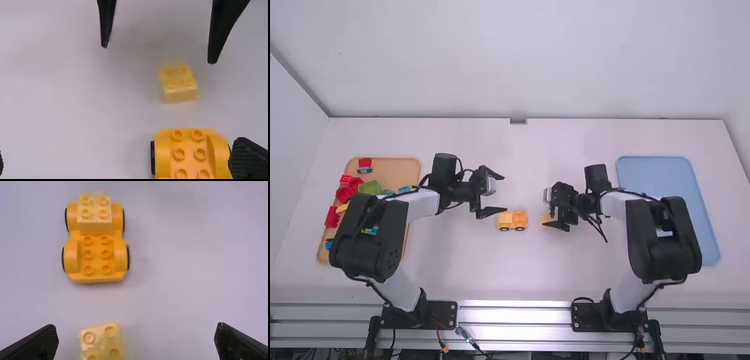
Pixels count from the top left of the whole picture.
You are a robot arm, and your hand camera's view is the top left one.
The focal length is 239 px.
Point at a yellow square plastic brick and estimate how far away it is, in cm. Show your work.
Location: (178, 85)
Opposite edges: (175, 64), (181, 101)
Span in pixels = √((181 - 175)² + (101 - 64)²) = 37 px
Actual span ≈ 3.9 cm
Depth = focal length · actual span / span in pixels = 239 · 3.9 / 37 = 25.2 cm
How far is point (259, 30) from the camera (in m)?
0.303
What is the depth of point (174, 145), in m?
0.192
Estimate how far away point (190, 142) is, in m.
0.193
